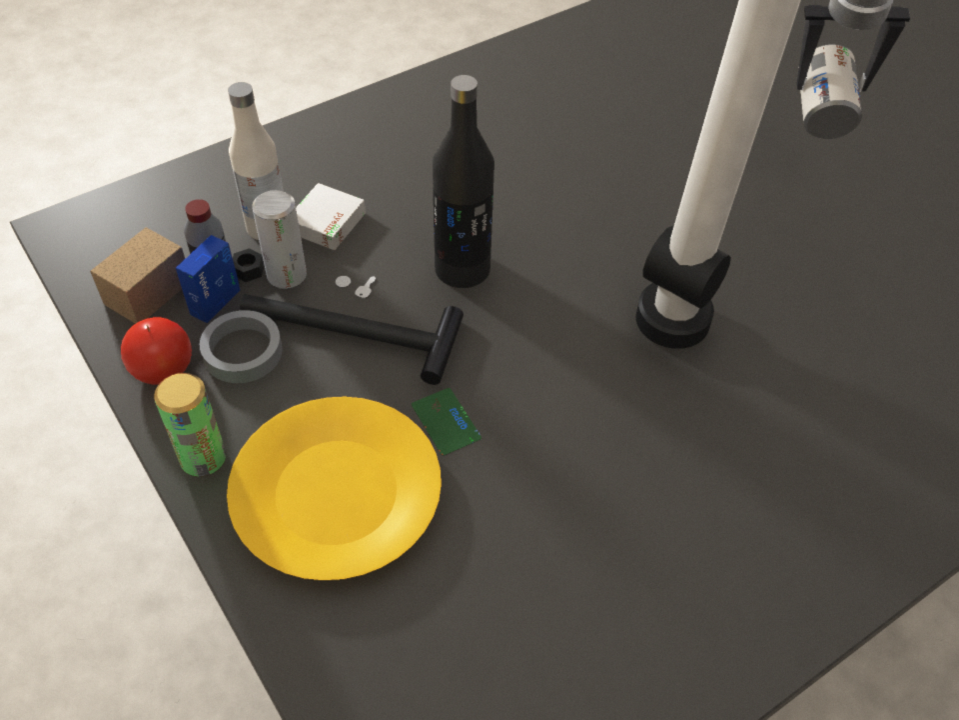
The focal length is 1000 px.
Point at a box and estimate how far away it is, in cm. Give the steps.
Pixel: (208, 278)
Edge pixels: (186, 300), (231, 257)
Apparent size = √((231 - 186)² + (300 - 257)²) = 62 px
Real size ≈ 7.8 cm
Depth = focal length × real size / apparent size = 1000 × 7.8 / 62 = 125.8 cm
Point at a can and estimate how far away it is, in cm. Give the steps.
Pixel: (280, 238)
Edge pixels: (260, 243), (300, 235)
Apparent size = √((300 - 260)² + (243 - 235)²) = 41 px
Real size ≈ 5.1 cm
Depth = focal length × real size / apparent size = 1000 × 5.1 / 41 = 124.4 cm
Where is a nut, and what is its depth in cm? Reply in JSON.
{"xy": [249, 270], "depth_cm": 133.2}
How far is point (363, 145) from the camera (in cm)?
152.5
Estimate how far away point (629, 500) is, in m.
1.15
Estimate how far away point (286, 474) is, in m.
1.15
